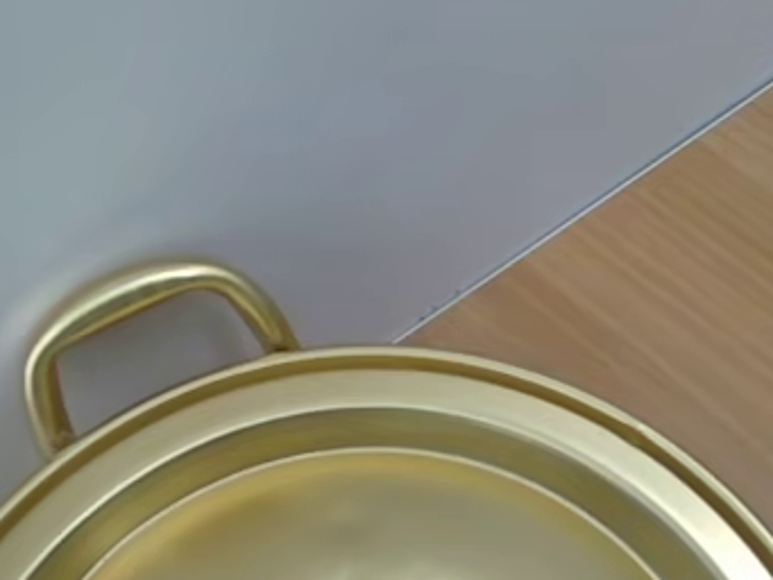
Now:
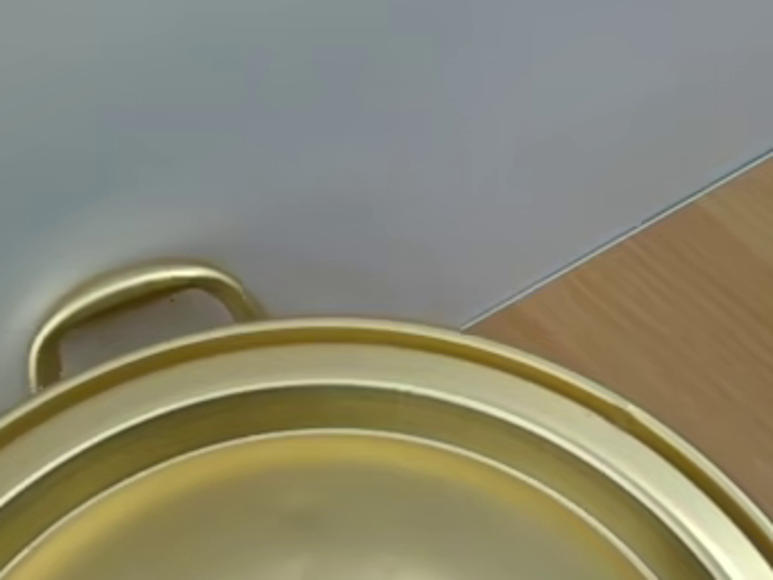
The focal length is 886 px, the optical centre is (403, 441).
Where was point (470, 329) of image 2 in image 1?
[475, 292]
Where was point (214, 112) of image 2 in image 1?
[201, 98]
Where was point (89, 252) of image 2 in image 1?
[77, 260]
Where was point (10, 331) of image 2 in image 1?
[0, 352]
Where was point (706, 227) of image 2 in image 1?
[712, 165]
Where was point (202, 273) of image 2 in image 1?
[201, 271]
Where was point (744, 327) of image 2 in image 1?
[760, 270]
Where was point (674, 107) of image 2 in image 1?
[679, 42]
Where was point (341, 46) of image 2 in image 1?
[333, 12]
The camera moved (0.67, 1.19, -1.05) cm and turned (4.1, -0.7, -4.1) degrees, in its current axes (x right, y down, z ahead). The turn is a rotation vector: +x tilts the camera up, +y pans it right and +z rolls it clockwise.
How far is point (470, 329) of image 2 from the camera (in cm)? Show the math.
Match in image 1: (475, 292)
Lens distortion: small
Without the rotation = (475, 292) rotated by (-4.1, 0.7, 4.1) degrees = (493, 362)
Disparity in y = 362 − 329 = 33 px
Pixels from centre = 362 − 441 = -79 px
Depth = (focal length × move down − pixels from centre × move ahead) / disparity = (886 × 1.19 − (-79) × (-1.05)) / 33 = (1054.34 − 82.95) / 33 = 971.39 / 33 = 29.4 cm
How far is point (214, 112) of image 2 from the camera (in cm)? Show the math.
Match in image 1: (201, 98)
Lens distortion: small
Without the rotation = (201, 98) rotated by (-4.1, 0.7, 4.1) degrees = (239, 157)
Disparity in y = 157 − 112 = 45 px
Pixels from centre = 157 − 441 = -284 px
Depth = (focal length × move down − pixels from centre × move ahead) / disparity = (886 × 1.19 − (-284) × (-1.05)) / 45 = (1054.34 − 298.2) / 45 = 756.14 / 45 = 16.8 cm
